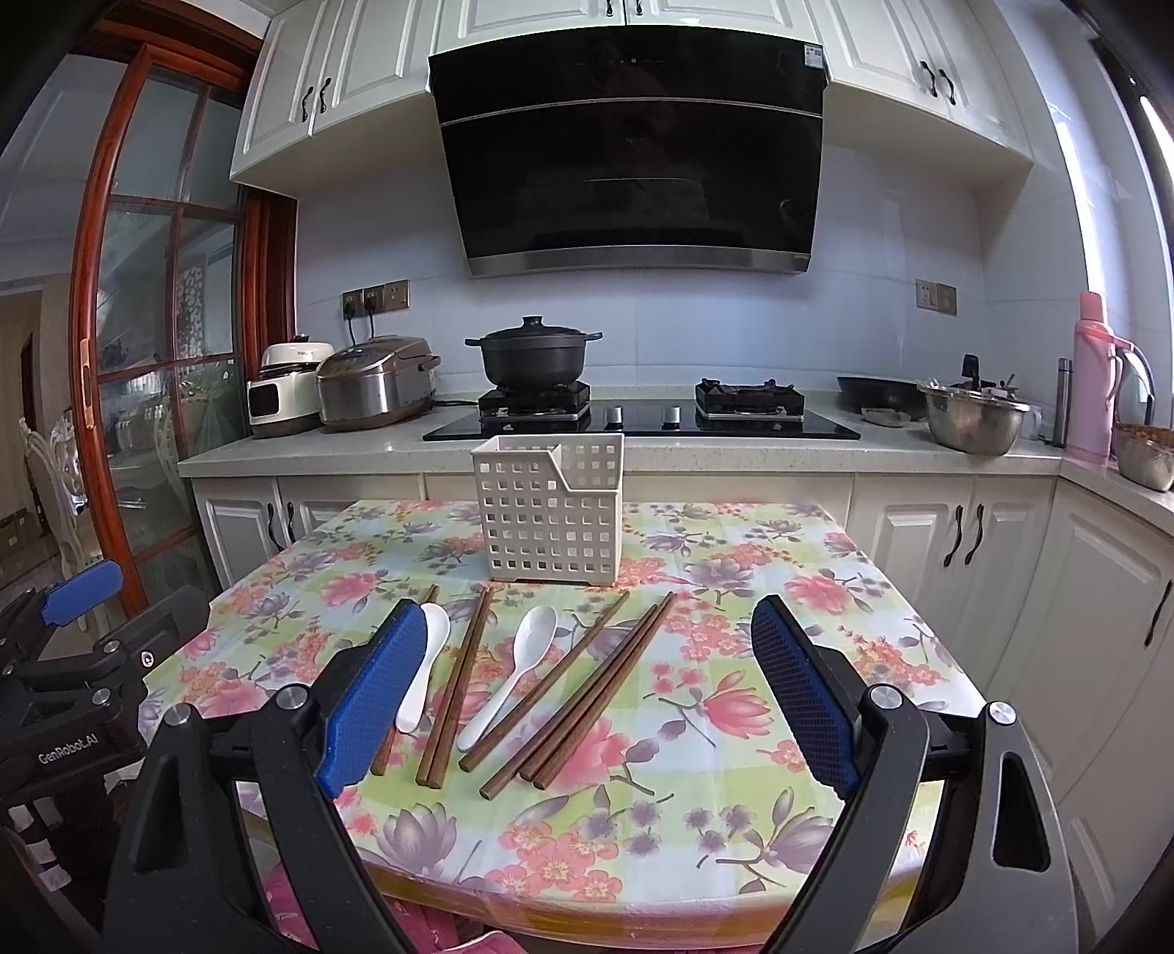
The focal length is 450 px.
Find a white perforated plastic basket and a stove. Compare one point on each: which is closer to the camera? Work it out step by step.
White perforated plastic basket: pixel (548, 494), depth ≈ 44.8 cm
Stove: pixel (768, 409), depth ≈ 86.0 cm
Depths: 44.8 < 86.0
Answer: white perforated plastic basket
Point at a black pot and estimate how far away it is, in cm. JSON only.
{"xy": [536, 356], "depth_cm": 88.3}
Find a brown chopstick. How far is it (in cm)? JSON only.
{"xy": [491, 740], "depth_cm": 26.7}
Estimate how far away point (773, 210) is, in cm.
90.2
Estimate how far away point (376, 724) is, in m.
0.08
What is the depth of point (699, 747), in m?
0.26
